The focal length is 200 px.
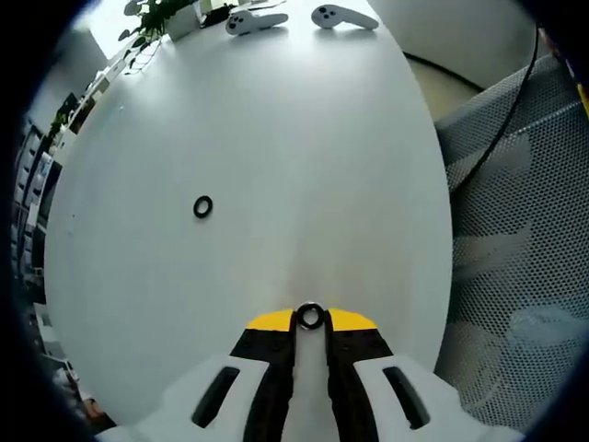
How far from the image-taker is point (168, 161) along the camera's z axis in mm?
161

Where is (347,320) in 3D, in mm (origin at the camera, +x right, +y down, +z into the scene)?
(20, 49, 88)

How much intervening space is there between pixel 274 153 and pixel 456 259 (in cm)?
18.9

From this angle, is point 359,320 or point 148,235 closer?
point 359,320

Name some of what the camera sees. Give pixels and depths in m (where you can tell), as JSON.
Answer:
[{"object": "potted plant", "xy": [156, 18]}, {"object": "black cable", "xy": [502, 129]}, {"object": "small black washer", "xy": [310, 317], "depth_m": 0.123}, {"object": "broad white table", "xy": [276, 138], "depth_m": 0.158}]

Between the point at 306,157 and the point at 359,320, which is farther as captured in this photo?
the point at 306,157

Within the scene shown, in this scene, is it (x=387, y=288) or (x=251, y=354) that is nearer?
(x=251, y=354)

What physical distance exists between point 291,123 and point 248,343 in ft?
0.561

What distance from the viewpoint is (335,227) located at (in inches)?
5.40

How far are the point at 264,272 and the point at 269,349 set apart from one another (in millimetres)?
67

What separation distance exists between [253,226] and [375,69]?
0.247 meters

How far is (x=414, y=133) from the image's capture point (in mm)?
155

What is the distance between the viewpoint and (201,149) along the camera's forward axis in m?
0.161

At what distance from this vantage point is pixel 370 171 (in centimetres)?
14.7

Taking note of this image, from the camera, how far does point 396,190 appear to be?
5.60 inches

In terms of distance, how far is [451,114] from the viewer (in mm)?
140

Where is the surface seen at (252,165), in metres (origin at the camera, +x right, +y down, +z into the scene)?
(-0.045, -0.049, 0.153)

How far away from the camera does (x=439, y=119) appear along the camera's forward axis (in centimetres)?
15.7
